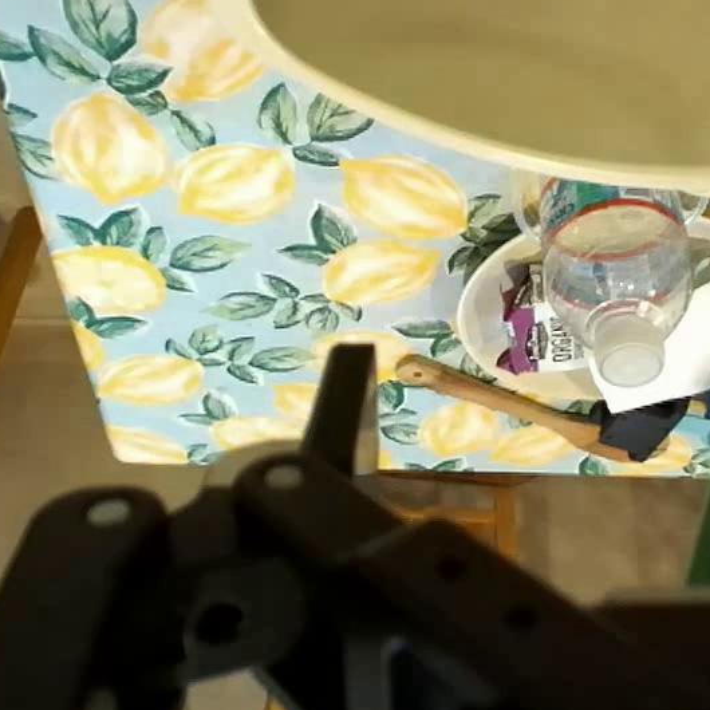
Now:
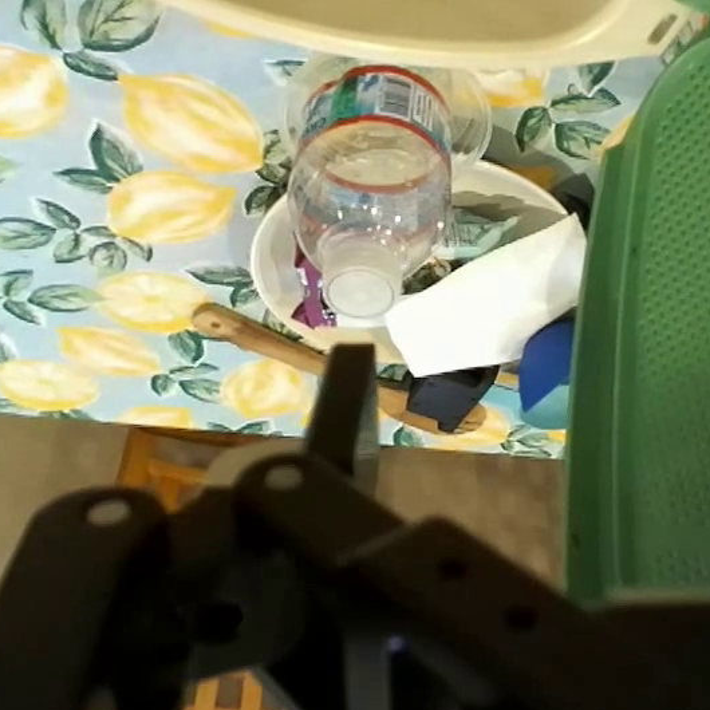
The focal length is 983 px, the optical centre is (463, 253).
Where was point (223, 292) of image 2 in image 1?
[424, 344]
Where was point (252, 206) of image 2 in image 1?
[454, 265]
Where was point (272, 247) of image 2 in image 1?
[476, 301]
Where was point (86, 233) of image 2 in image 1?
[303, 301]
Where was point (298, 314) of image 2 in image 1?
[502, 362]
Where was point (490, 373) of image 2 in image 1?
[682, 403]
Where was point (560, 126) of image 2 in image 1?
out of view
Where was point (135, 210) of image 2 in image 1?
[348, 277]
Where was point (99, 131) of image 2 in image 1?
[320, 211]
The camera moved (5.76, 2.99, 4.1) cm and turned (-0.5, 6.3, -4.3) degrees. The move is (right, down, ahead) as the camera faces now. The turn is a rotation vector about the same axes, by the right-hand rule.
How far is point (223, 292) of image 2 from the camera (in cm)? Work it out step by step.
In image 1: (424, 344)
Lens distortion: small
Corrected for the turn = (424, 344) rotated by (0.5, -6.3, 4.3) degrees = (309, 329)
Parallax in x = 309 - 223 = 86 px
Pixels from centre = 309 - 463 = -154 px
Depth = (focal length * move right - pixels from centre * move ahead) / parallax = (983 * 5.76 - (-154) * 4.1) / 86 = (5662.08 - (-631.4)) / 86 = 6293.48 / 86 = 73.2 cm
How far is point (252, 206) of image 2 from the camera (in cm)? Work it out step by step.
In image 1: (454, 265)
Lens distortion: small
Corrected for the turn = (454, 265) rotated by (0.5, -6.3, 4.3) degrees = (345, 252)
Parallax in x = 345 - 252 = 93 px
Pixels from centre = 345 - 463 = -118 px
Depth = (focal length * move right - pixels from centre * move ahead) / parallax = (983 * 5.76 - (-118) * 4.1) / 93 = (5662.08 - (-483.8)) / 93 = 6145.88 / 93 = 66.1 cm
